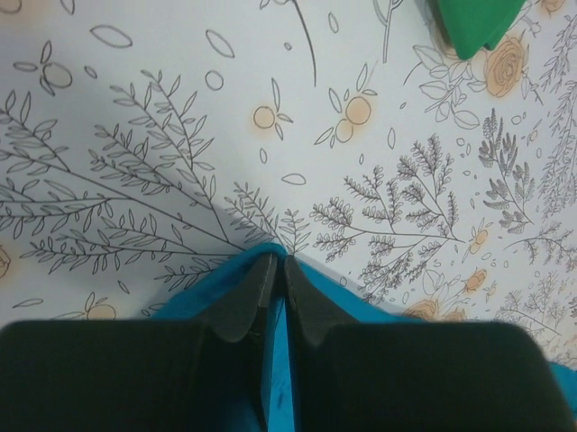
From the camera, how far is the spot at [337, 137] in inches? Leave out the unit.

5.8

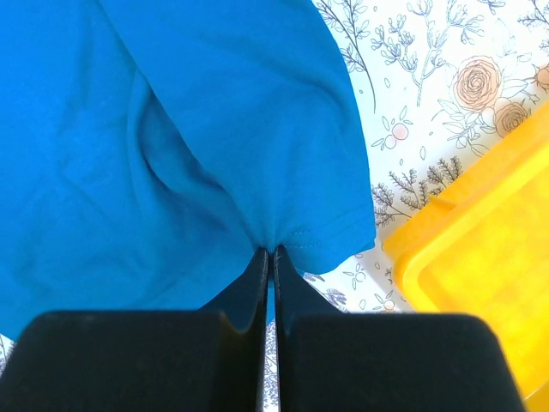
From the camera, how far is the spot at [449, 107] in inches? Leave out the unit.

9.5

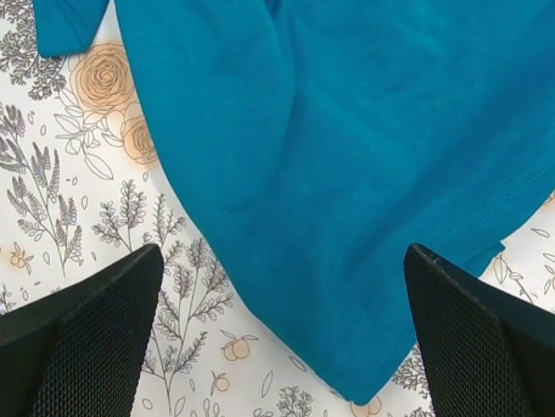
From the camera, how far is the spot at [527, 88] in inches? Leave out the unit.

8.4

